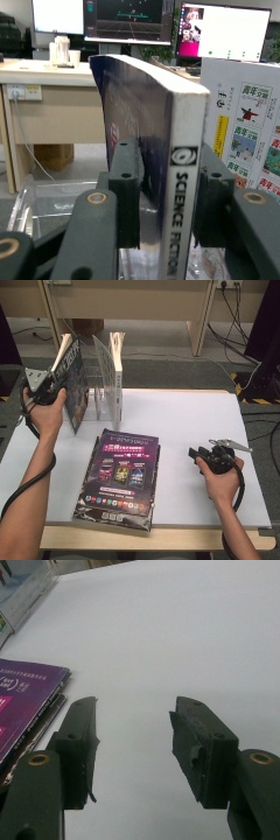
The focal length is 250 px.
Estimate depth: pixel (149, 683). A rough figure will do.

Seen from the camera, pixel (149, 683) lies at a depth of 8 inches.

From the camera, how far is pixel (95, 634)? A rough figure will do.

The distance from the camera to pixel (95, 634) is 11 inches.

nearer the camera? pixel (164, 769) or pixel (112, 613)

Depth-wise, of pixel (164, 769) and pixel (112, 613), the nearer is pixel (164, 769).

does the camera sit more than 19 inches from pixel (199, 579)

No

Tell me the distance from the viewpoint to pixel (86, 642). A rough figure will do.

Pixel (86, 642) is at a depth of 10 inches.

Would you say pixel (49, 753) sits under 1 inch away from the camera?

No

